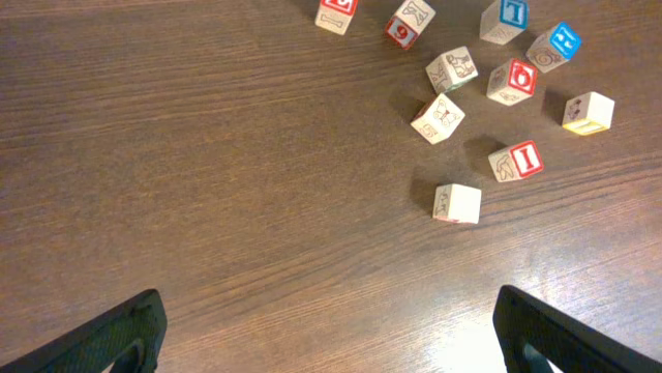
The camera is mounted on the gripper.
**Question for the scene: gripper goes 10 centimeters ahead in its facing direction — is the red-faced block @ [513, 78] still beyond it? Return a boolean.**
true

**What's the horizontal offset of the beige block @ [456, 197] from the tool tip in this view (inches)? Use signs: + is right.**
4.3

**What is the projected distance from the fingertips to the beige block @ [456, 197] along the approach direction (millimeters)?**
190

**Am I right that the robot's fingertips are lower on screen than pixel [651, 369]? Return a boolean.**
false

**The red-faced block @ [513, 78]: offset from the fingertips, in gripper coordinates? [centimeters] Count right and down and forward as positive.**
[17.5, -2.5, 26.4]

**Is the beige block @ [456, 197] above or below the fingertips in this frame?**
above

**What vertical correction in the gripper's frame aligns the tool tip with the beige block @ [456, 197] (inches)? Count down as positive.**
2.6

